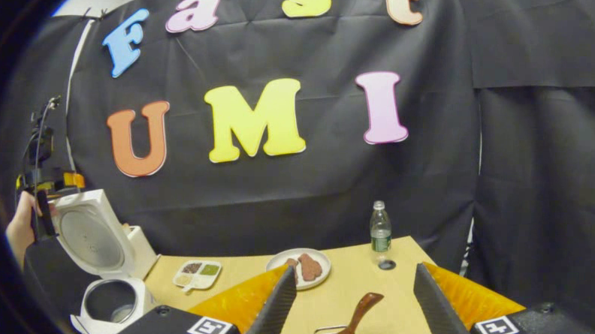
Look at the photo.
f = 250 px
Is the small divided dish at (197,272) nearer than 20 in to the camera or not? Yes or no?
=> No
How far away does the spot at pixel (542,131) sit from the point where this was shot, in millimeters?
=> 509
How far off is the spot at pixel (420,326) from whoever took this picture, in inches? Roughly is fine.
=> 14
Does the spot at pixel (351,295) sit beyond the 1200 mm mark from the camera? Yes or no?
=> No
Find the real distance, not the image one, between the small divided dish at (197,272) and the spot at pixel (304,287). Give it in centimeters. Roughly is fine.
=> 38
